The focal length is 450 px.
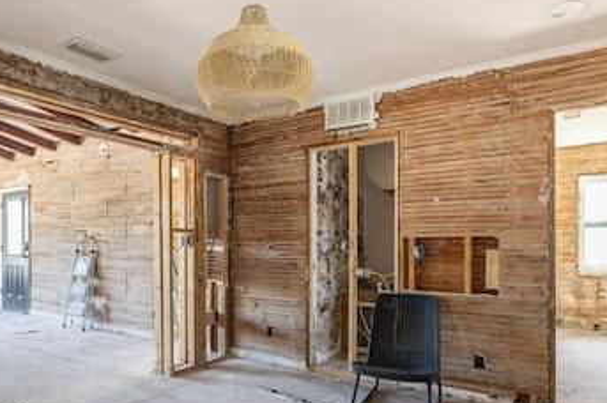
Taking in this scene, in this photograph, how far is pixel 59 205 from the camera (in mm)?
7373

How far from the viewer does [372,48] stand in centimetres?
348

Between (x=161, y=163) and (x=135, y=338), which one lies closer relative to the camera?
(x=161, y=163)

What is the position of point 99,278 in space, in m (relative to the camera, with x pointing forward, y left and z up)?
(6.63, 3.23, -1.23)

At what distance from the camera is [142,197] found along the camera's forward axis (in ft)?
20.9

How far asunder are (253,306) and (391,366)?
6.16 feet

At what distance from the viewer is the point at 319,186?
4816 mm

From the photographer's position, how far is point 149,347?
5.33 metres

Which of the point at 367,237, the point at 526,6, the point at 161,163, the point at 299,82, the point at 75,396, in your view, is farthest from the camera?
the point at 367,237

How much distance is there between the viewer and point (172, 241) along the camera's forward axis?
4.48 meters

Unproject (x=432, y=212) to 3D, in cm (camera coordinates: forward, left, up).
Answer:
(402, -108, -13)

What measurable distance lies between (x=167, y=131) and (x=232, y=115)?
7.49 ft

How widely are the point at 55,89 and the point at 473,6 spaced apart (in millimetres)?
3011

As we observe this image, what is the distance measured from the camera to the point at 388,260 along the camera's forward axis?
5.60 meters

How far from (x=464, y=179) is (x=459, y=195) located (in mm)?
137

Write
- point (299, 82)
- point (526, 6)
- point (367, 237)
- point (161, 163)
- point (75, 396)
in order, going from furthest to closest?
point (367, 237), point (161, 163), point (75, 396), point (526, 6), point (299, 82)

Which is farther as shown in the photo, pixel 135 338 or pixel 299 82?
pixel 135 338

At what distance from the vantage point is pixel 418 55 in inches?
144

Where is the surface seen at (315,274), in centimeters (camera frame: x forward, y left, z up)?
(466, -10, -79)

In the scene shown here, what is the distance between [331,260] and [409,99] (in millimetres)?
1839

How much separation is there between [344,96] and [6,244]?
7363 mm

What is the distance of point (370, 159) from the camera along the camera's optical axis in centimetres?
574

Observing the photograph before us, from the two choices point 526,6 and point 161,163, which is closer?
point 526,6
